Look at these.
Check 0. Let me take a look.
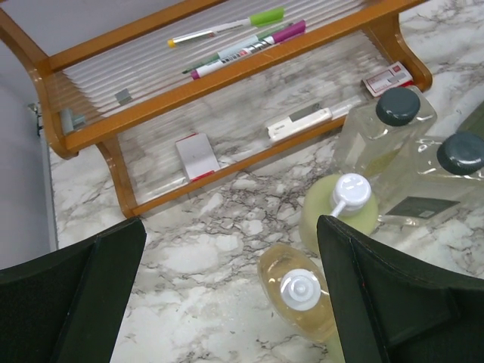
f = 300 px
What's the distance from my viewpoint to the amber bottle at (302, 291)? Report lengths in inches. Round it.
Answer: approx. 8 inches
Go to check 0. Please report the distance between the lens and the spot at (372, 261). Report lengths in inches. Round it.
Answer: approx. 3 inches
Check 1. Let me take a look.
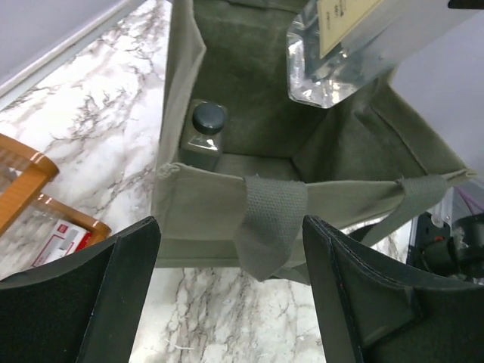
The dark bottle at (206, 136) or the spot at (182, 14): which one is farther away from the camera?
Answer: the dark bottle at (206, 136)
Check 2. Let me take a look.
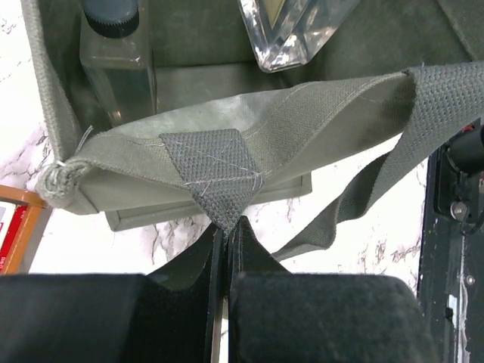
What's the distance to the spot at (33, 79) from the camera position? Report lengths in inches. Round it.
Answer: approx. 14 inches
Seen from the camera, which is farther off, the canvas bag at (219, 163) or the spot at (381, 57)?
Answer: the spot at (381, 57)
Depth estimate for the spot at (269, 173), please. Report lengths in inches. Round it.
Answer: approx. 5 inches
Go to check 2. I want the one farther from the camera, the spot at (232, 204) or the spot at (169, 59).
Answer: the spot at (169, 59)
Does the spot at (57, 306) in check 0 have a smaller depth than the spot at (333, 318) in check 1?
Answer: yes
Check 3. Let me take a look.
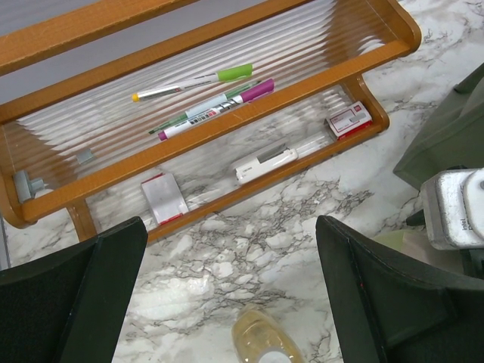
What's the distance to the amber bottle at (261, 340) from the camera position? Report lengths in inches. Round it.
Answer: approx. 10 inches
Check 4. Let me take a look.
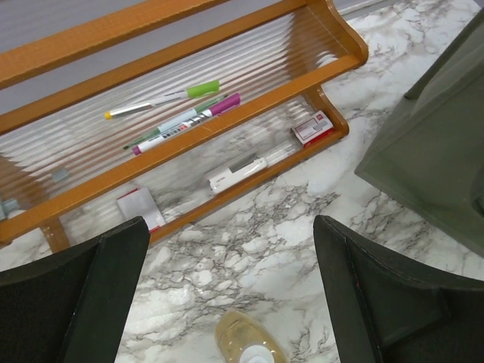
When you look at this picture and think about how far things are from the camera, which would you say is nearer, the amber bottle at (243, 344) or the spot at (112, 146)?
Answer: the amber bottle at (243, 344)
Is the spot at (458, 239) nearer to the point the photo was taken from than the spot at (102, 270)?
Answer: no
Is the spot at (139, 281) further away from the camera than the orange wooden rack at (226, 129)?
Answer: yes
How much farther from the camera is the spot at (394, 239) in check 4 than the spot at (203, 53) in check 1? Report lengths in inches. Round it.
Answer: 11 inches
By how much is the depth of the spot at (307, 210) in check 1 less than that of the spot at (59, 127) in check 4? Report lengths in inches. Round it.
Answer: 5 inches
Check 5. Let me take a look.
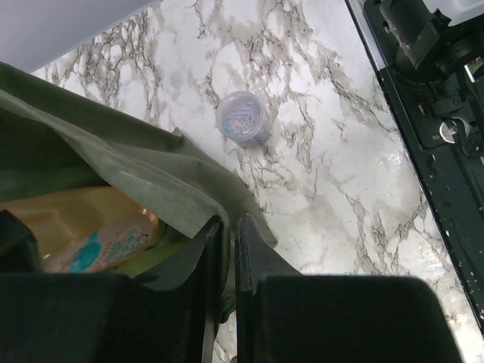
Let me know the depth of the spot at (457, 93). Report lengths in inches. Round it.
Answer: approx. 13 inches
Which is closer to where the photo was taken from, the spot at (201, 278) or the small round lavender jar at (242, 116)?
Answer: the spot at (201, 278)
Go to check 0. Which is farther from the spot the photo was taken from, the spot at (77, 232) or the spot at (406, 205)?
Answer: the spot at (77, 232)
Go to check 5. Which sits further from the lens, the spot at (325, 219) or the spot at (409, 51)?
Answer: the spot at (325, 219)
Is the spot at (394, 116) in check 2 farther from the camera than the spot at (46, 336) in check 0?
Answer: yes
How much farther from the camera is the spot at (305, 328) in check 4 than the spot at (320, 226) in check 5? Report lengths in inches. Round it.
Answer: 2 inches
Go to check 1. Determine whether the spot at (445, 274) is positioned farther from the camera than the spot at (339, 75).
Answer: yes
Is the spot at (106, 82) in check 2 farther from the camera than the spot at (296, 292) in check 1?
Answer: no
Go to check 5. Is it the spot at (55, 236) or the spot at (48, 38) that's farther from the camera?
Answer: the spot at (48, 38)
